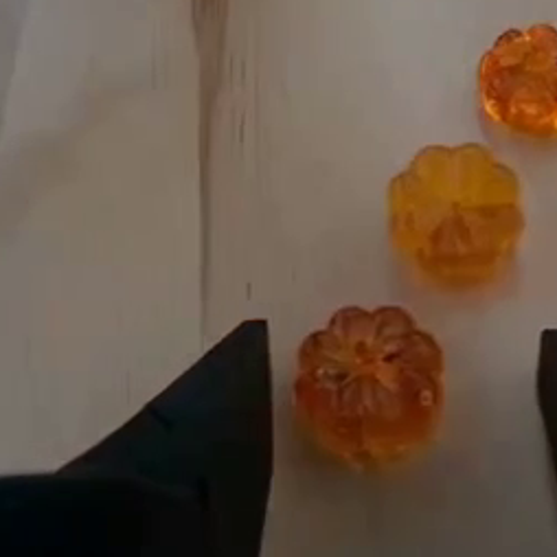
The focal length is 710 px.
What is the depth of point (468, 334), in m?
0.117
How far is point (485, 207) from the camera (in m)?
0.118
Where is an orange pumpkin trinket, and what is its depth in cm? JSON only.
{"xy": [369, 384], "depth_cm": 10.0}
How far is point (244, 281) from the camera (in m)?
0.127
